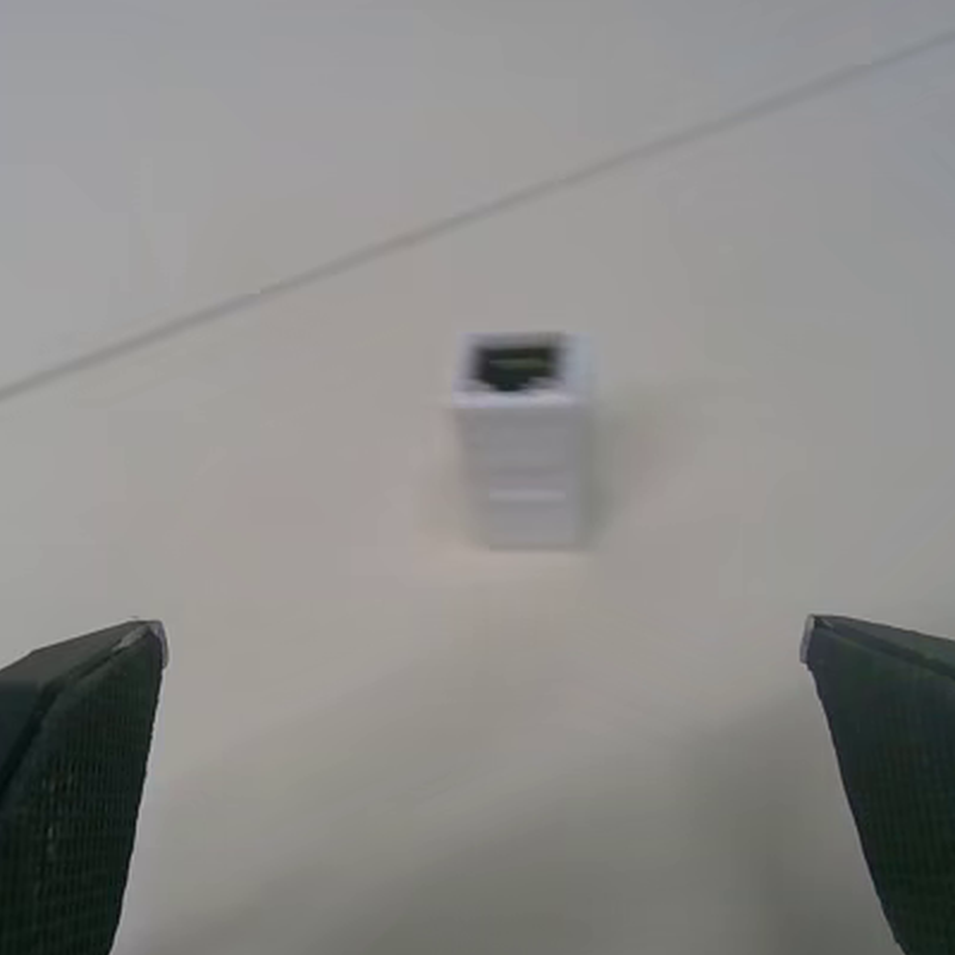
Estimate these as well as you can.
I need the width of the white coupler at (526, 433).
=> The white coupler at (526, 433): about 2.1 centimeters.
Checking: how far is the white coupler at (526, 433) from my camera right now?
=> Looks like 14.6 centimeters.
